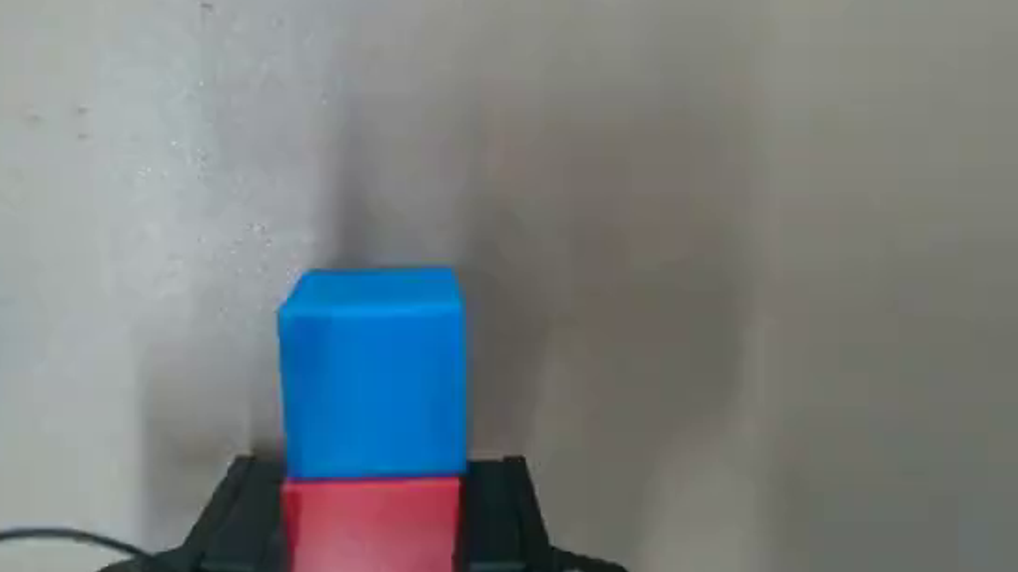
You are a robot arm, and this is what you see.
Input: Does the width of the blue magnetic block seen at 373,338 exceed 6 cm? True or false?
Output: false
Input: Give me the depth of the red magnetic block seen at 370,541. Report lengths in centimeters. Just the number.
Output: 13.2
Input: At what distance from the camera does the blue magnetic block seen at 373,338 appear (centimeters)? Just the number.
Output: 13.2
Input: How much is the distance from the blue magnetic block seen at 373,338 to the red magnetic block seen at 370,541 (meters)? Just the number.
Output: 0.037
